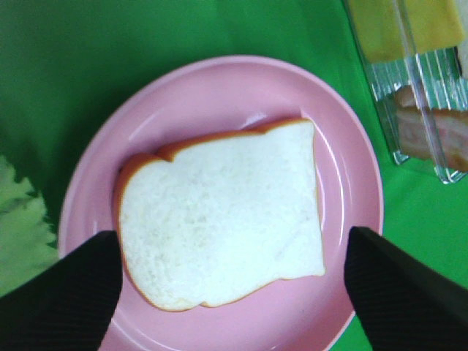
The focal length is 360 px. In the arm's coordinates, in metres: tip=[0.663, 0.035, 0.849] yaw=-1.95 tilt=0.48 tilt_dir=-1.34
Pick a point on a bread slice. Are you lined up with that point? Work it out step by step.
Bread slice: pixel (216, 213)
Where the gripper would land: (169, 203)
Gap right in the image: about 0.027 m
Gap up in the image: about -0.009 m
Image right, in the arm's axes = (cos(yaw), sin(yaw)) = (cos(-1.95), sin(-1.95)) = (-0.370, -0.929)
Image up, in the arm's axes = (-sin(yaw), cos(yaw)) = (0.929, -0.370)
Move = gap right * image right + gap up * image up = 0.027 * (-0.370, -0.929) + (-0.009) * (0.929, -0.370) = (-0.018, -0.022) m
Target = tip + move = (0.663, 0.035) + (-0.018, -0.022) = (0.645, 0.013) m
Distance to move = sqrt((-0.018)^2 + (-0.022)^2) = 0.028 m
Lined up (within 0.02 m)? 0.028 >= 0.02, so no
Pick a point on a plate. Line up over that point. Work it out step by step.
Plate: pixel (228, 93)
Where the gripper would land: (169, 203)
Gap right in the image: about 0.039 m
Gap up in the image: about 0.062 m
Image right, in the arm's axes = (cos(yaw), sin(yaw)) = (cos(-1.95), sin(-1.95)) = (-0.370, -0.929)
Image up, in the arm's axes = (-sin(yaw), cos(yaw)) = (0.929, -0.370)
Move = gap right * image right + gap up * image up = 0.039 * (-0.370, -0.929) + 0.062 * (0.929, -0.370) = (0.043, -0.059) m
Target = tip + move = (0.663, 0.035) + (0.043, -0.059) = (0.706, -0.024) m
Distance to move = sqrt(0.043^2 + (-0.059)^2) = 0.073 m
Lined up before moving (within 0.02 m)? 0.073 >= 0.02, so no
